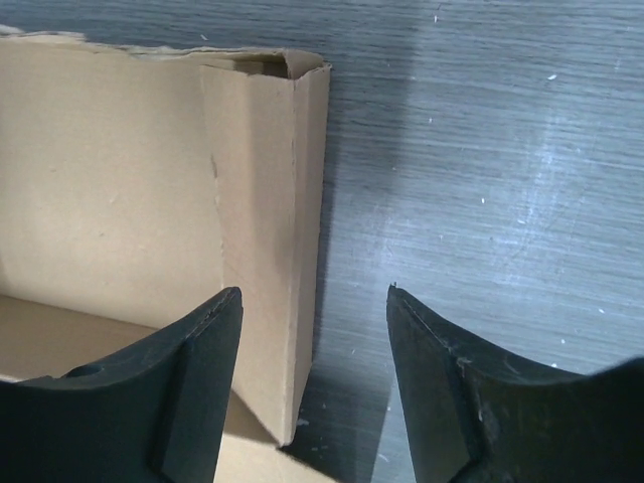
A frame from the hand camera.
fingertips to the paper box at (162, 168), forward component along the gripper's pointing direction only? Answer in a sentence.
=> Along the gripper's pointing direction, the paper box at (162, 168) lies ahead of the fingertips by 9.3 cm.
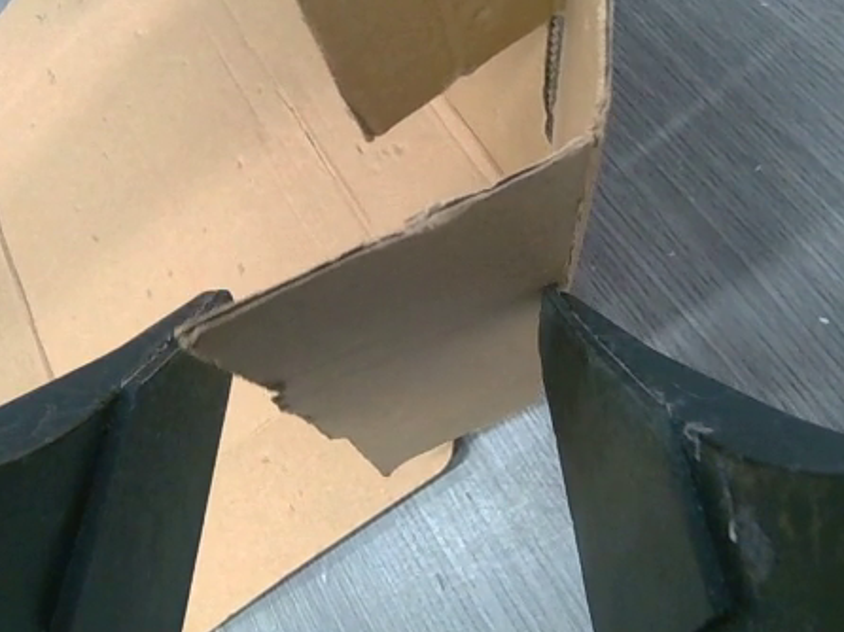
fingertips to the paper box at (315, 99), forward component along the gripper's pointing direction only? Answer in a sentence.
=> Along the gripper's pointing direction, the paper box at (315, 99) lies ahead of the fingertips by 17.4 cm.
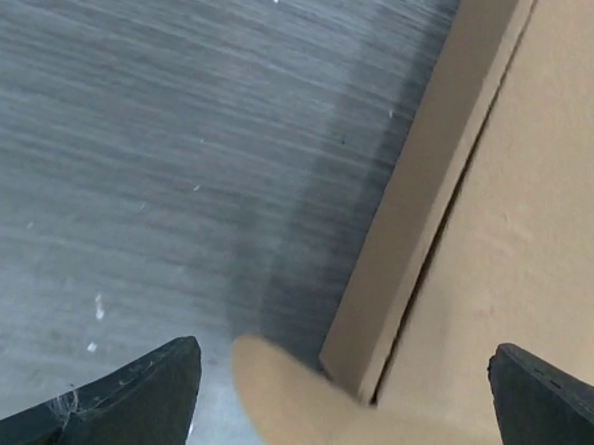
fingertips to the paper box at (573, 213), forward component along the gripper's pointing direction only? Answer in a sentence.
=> Along the gripper's pointing direction, the paper box at (573, 213) lies ahead of the fingertips by 6.1 cm.
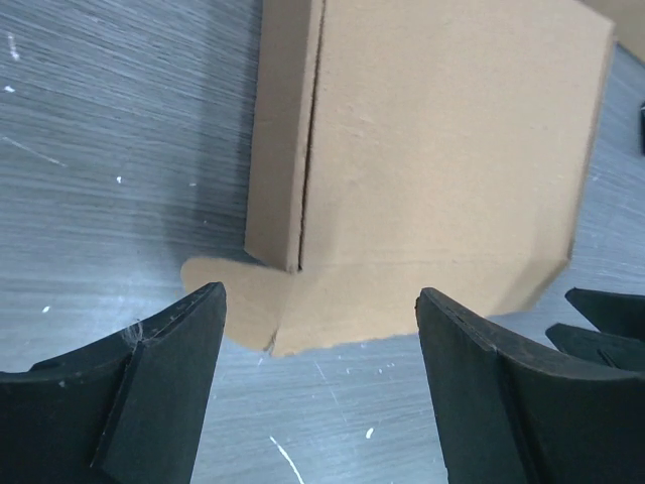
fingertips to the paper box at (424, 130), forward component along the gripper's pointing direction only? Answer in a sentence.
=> Along the gripper's pointing direction, the paper box at (424, 130) lies ahead of the fingertips by 10.1 cm.
